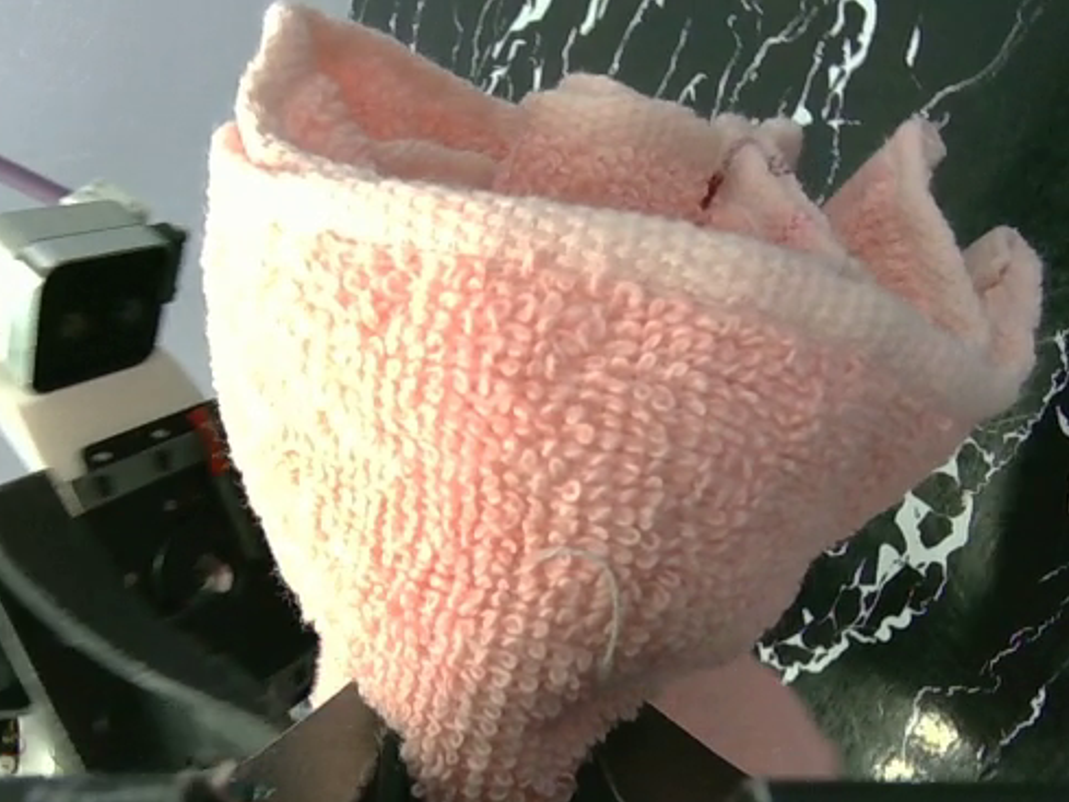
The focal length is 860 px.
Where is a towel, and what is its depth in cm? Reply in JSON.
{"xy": [562, 379], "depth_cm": 7.5}
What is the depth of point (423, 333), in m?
0.076
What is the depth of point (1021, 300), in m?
0.102
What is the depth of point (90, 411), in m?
0.230
